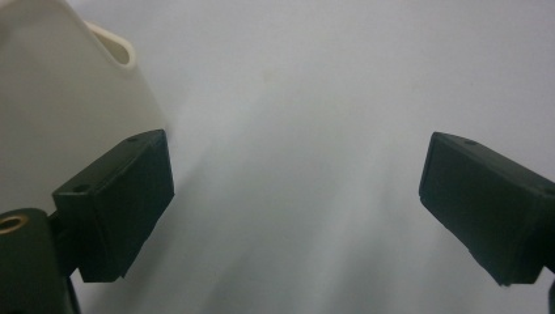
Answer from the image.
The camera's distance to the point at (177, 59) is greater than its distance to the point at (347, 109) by 36 millimeters.
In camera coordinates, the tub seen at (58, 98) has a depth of 93 millimeters.
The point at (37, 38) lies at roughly 82 millimeters from the camera.
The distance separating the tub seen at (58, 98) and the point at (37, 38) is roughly 19 millimeters.
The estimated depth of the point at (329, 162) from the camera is 140 millimeters.
